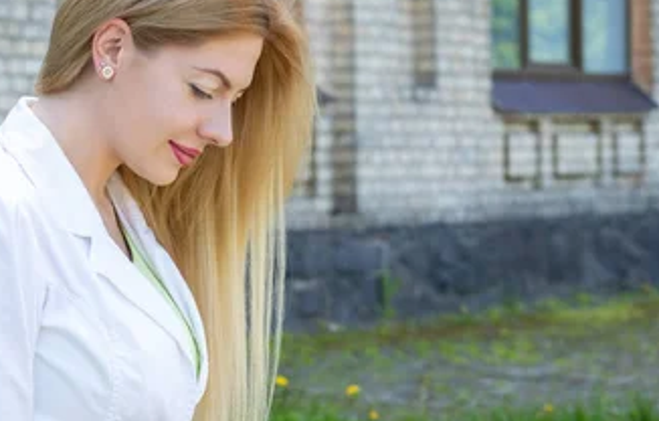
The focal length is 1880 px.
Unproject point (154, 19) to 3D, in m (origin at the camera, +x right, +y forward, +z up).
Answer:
(-0.22, 2.35, 0.24)

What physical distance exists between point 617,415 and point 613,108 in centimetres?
687

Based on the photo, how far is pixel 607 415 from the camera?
6.53 metres

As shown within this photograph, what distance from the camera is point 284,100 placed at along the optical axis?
277 centimetres

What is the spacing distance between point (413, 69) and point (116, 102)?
949 centimetres

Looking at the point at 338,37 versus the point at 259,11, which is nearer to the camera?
the point at 259,11

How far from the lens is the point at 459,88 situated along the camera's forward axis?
12.0m

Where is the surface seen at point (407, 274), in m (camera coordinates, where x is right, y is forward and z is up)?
(0.48, 11.57, -0.39)

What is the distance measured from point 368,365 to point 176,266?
22.1 ft

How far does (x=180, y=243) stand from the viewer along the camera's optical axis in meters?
2.79

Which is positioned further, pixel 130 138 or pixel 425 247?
pixel 425 247

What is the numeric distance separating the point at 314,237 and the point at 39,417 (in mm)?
8730

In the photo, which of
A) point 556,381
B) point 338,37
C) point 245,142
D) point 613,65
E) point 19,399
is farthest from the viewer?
point 613,65

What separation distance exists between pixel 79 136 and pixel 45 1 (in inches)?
284

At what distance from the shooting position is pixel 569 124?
12837 millimetres

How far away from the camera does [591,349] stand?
405 inches

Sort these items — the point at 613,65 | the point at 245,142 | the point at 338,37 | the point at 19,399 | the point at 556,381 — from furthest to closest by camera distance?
the point at 613,65 → the point at 338,37 → the point at 556,381 → the point at 245,142 → the point at 19,399

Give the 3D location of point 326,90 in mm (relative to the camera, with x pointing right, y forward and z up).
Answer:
(-18, 11195, 715)

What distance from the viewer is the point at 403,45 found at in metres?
11.7

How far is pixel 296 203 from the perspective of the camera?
1099cm

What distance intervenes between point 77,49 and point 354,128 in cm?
888

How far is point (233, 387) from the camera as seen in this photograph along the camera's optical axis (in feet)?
9.22
